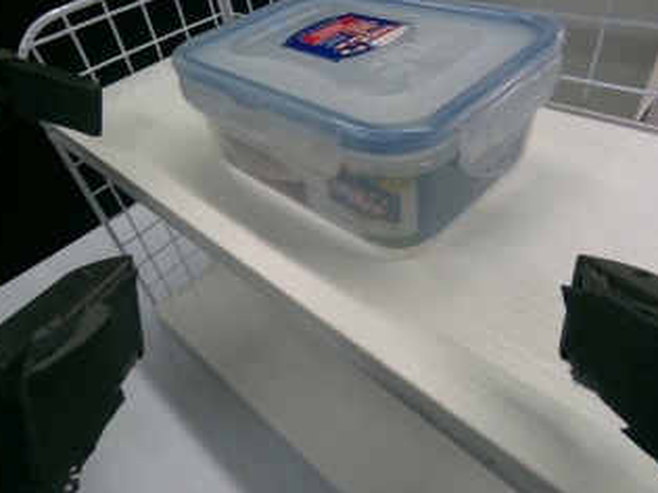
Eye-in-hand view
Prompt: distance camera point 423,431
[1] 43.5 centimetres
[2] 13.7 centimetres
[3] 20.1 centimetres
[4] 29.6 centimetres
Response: [4] 29.6 centimetres

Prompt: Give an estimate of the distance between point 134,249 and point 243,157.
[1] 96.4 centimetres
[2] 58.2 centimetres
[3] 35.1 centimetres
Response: [3] 35.1 centimetres

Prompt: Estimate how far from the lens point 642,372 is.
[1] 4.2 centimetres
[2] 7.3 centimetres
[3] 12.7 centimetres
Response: [2] 7.3 centimetres

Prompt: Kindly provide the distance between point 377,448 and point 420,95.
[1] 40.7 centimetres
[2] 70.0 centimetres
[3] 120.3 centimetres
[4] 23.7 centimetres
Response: [4] 23.7 centimetres

